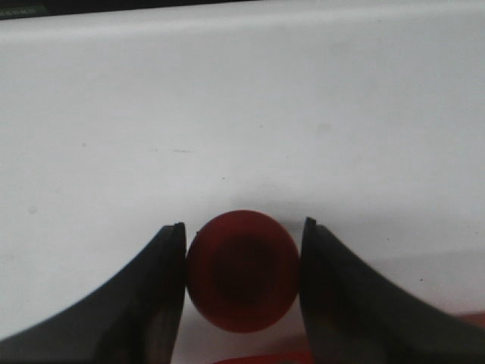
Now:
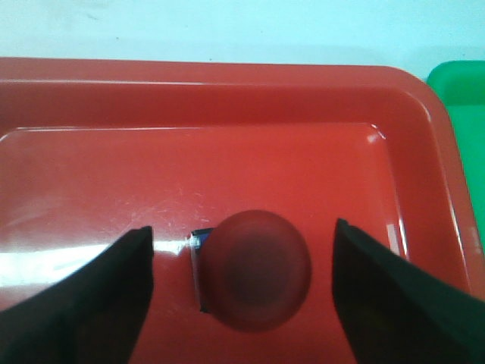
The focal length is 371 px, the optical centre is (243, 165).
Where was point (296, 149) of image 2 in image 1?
out of view
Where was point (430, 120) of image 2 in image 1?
out of view
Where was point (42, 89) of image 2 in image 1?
out of view
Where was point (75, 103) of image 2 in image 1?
out of view
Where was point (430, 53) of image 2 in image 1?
out of view
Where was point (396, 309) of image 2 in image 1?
on the gripper
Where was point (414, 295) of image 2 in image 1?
on the gripper
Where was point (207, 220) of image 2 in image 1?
out of view
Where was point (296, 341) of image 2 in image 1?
out of view
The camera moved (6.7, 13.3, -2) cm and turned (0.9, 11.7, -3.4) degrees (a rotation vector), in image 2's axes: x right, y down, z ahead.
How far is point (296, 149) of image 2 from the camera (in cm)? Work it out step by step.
In image 1: out of view, so can't triangulate
Depth by eye ≈ 22.3 cm
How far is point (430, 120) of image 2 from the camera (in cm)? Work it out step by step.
In image 1: out of view, so can't triangulate
Depth by eye ≈ 21.1 cm
